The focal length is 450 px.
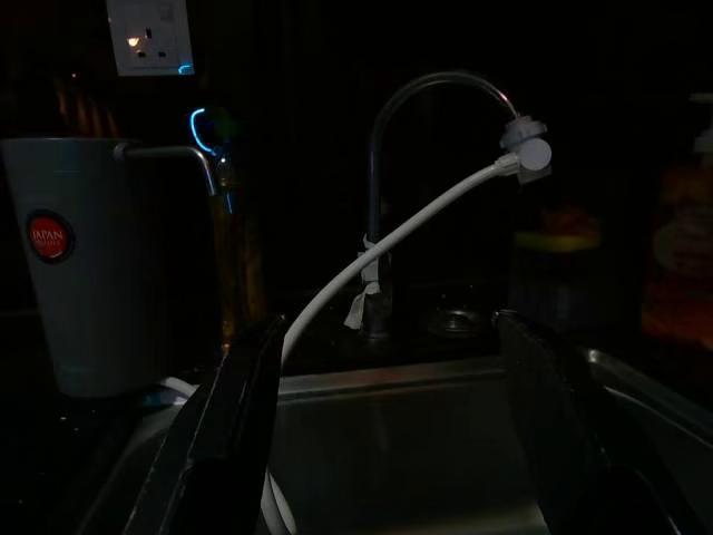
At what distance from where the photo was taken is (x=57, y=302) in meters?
0.42

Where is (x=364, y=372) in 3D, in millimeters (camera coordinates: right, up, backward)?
(13, -139, -526)

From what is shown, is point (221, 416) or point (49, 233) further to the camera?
point (49, 233)

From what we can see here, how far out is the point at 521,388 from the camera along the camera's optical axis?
89 millimetres

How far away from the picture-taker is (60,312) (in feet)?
1.40

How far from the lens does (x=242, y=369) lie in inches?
3.08

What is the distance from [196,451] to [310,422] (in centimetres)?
43.9

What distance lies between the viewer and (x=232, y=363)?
0.261 feet

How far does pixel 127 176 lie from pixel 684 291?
64.4 cm

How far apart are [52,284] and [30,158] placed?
115mm

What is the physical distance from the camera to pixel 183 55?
1.713 feet

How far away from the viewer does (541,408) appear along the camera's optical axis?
0.261 ft

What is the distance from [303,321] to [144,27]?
38.3cm

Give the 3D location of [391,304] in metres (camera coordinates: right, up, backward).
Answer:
(0.044, -0.058, -0.518)

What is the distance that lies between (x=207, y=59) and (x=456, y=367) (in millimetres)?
466

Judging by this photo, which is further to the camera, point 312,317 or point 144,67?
point 144,67

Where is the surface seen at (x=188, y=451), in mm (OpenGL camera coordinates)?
(-23, -28, -64)

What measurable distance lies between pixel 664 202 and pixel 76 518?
67.7 cm

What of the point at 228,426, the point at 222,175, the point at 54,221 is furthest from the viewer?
the point at 222,175

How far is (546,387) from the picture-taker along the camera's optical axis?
0.08 m

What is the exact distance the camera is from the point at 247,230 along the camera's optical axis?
502mm

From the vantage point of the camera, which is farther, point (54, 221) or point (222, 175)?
point (222, 175)

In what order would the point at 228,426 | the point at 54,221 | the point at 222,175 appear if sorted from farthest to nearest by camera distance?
the point at 222,175
the point at 54,221
the point at 228,426
